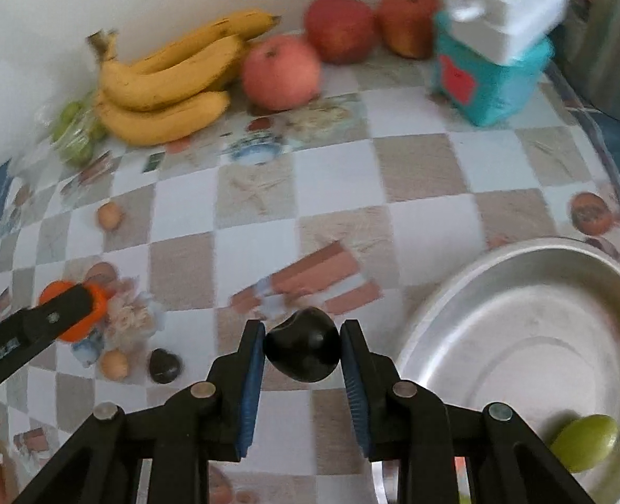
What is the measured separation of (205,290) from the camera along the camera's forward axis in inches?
9.27

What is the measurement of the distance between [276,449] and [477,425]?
0.539 feet

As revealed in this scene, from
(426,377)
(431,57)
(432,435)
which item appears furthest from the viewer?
(431,57)

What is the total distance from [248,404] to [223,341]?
15.3 cm

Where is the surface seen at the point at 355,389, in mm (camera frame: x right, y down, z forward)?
(14, 40, 88)

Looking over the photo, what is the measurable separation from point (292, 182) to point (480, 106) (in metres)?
0.169

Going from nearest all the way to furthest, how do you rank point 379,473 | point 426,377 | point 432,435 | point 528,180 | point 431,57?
point 432,435
point 379,473
point 426,377
point 528,180
point 431,57

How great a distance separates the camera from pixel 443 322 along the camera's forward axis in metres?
0.182

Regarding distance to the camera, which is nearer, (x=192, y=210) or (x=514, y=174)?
(x=514, y=174)

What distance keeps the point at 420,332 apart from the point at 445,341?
0.111 ft

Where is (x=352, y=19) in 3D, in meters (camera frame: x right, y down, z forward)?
(0.042, -0.219, 0.245)

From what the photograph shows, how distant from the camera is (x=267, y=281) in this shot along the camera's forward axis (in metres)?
0.228

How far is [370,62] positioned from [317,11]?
76mm

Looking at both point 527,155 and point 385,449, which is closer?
point 385,449

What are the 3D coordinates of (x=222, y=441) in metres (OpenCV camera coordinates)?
(-0.019, 0.043, 0.062)

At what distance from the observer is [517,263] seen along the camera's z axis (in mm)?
172

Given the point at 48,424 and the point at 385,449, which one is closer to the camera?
the point at 385,449

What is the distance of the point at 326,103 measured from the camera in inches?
10.84

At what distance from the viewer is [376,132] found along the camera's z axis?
0.252m

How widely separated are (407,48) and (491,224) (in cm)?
19.2

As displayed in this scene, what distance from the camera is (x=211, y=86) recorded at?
0.272m

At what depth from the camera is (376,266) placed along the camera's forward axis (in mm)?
216

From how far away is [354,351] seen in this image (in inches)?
3.74
